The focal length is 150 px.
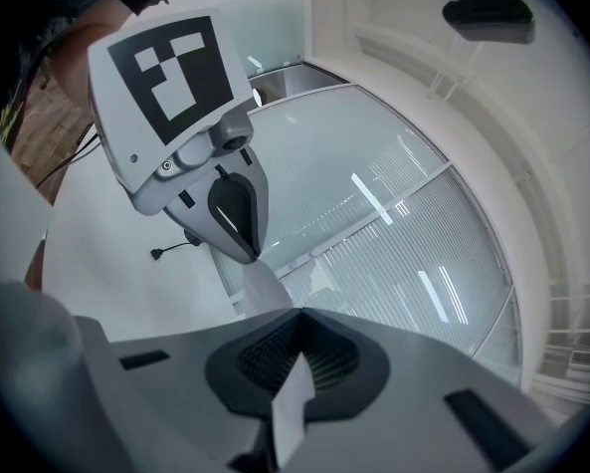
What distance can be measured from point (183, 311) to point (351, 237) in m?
0.61

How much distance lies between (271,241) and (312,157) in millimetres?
450

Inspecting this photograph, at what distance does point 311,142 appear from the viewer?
70.2 centimetres

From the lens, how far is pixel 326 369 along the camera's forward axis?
0.213 ft

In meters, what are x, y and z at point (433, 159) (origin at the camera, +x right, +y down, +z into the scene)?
(0.800, -0.448, 0.620)

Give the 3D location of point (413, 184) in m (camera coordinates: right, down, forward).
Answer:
(0.581, -0.256, 0.598)

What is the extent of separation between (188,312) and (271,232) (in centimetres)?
40.3

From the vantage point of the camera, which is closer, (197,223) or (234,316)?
(197,223)

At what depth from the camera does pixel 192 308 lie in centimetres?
36.0

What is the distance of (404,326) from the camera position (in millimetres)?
472

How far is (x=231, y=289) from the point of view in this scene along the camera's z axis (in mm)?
574

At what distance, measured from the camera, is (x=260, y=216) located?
14.8 cm

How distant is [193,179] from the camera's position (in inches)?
3.47

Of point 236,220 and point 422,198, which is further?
point 422,198

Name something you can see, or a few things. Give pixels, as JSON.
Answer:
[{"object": "sheet", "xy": [264, 289]}]

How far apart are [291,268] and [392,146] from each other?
0.83m

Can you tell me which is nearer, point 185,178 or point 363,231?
point 185,178

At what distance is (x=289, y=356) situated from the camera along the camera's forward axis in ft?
0.28
